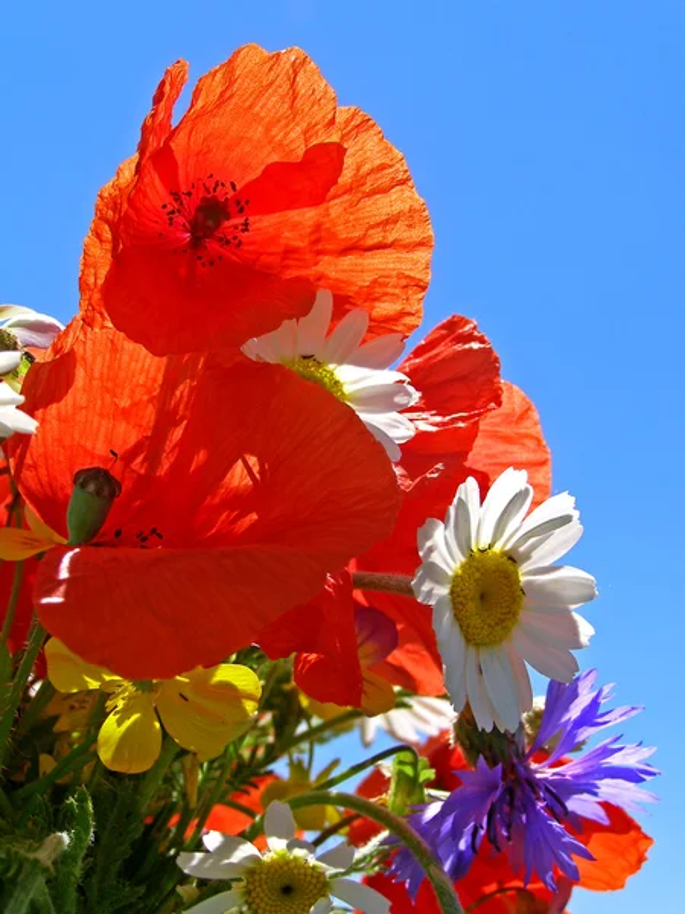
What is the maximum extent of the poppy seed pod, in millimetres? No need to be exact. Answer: 13 millimeters
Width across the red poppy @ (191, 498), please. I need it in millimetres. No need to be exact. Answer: 62 millimeters
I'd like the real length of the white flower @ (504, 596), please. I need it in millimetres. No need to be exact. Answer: 48 millimeters
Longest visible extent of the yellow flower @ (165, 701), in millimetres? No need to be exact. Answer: 35 millimeters
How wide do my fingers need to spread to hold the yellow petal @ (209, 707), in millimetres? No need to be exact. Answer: 14 millimeters
